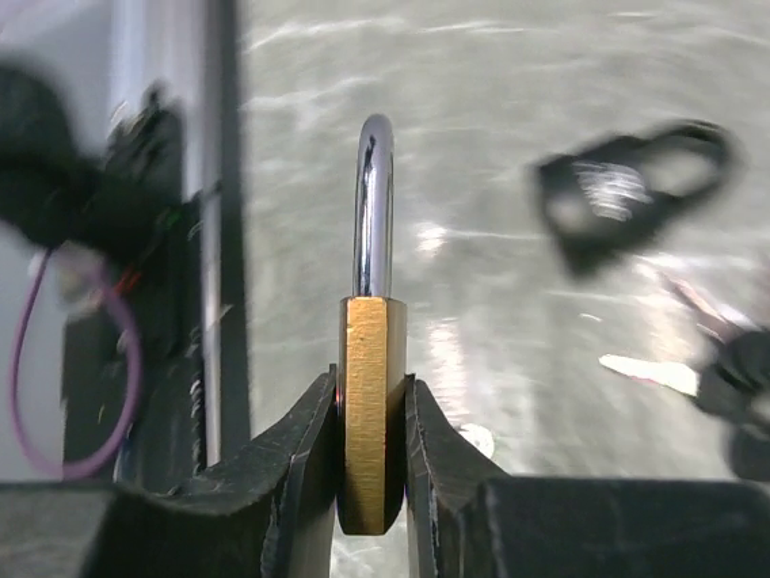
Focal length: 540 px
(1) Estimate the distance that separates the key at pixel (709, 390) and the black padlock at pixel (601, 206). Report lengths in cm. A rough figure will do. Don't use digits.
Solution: nine centimetres
